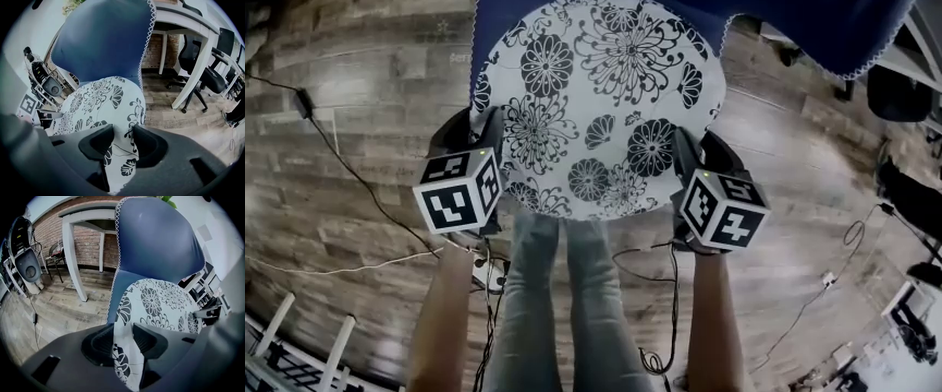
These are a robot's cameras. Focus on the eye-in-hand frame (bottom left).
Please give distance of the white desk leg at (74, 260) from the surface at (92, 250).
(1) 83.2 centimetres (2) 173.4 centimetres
(1) 83.2 centimetres
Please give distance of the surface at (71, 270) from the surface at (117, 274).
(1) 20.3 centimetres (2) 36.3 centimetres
(2) 36.3 centimetres
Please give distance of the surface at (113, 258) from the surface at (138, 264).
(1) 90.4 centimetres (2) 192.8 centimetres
(1) 90.4 centimetres
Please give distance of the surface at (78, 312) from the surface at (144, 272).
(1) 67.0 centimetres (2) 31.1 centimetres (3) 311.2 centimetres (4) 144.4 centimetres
(1) 67.0 centimetres
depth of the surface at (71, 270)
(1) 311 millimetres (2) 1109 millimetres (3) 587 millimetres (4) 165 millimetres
(1) 311 millimetres
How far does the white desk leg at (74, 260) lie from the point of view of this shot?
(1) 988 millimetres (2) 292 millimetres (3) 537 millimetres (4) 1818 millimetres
(2) 292 millimetres
